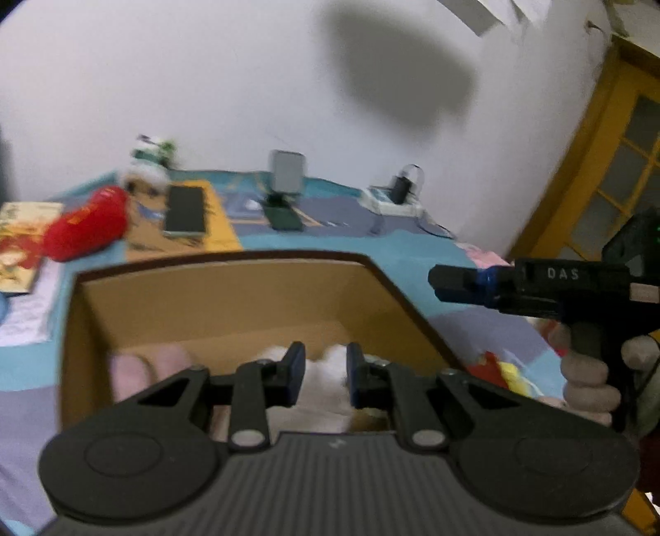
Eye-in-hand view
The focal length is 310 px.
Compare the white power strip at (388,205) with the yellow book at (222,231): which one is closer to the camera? The yellow book
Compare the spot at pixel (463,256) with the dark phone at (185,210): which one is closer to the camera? The dark phone at (185,210)
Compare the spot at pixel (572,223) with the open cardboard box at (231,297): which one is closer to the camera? The open cardboard box at (231,297)
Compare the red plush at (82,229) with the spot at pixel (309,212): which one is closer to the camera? The red plush at (82,229)
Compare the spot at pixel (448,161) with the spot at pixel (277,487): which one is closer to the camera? The spot at pixel (277,487)
